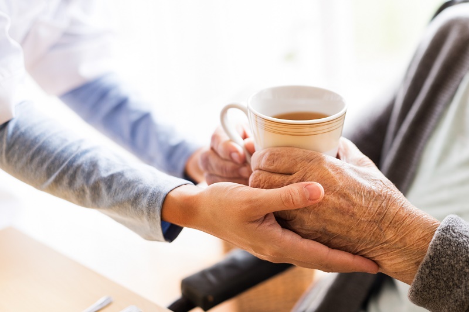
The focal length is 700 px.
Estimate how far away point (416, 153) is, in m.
0.79
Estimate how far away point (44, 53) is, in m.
0.84
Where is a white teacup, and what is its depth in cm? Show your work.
Location: (287, 127)
Edges: (220, 118), (343, 119)
Span in pixels = √((343 − 220)² + (119 − 118)²) = 123 px
True span ≈ 11.0 cm
Distance = focal length × true span / span in pixels = 700 × 11.0 / 123 = 62.6 cm
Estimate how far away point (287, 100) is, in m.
0.66
